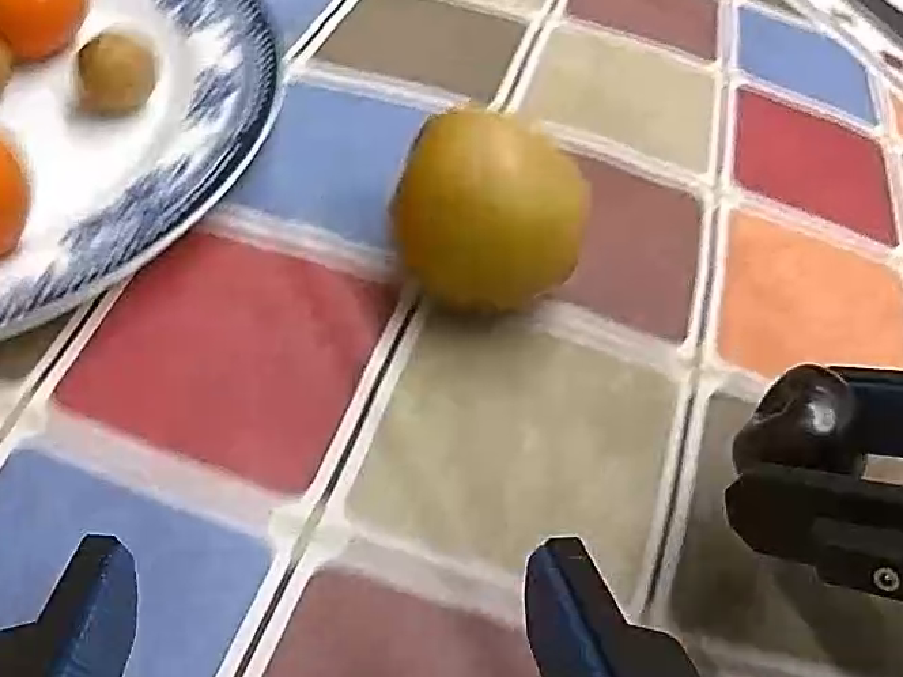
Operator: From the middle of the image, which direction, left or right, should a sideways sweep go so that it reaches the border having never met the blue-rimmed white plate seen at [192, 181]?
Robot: right
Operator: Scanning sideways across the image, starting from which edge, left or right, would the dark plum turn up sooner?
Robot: right
